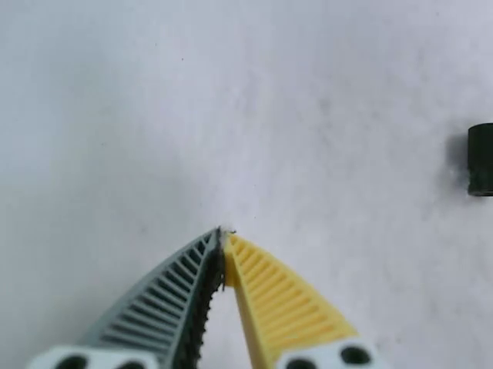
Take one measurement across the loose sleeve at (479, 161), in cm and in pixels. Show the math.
Real span ≈ 3.4 cm
Edge pixels: (479, 124), (479, 196)
Span in the image = 196 - 124 = 72 px
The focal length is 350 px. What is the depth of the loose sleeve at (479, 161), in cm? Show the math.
Distance from the camera = focal length * real span / span in the image = 350 * 3.4 / 72 = 16.5 cm
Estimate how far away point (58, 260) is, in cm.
19.2
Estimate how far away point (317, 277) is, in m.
0.176
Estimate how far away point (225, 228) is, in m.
0.184
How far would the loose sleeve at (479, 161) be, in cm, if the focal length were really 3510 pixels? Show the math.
Distance from the camera = focal length * real span / span in the image = 3510 * 3.4 / 72 = 165.8 cm
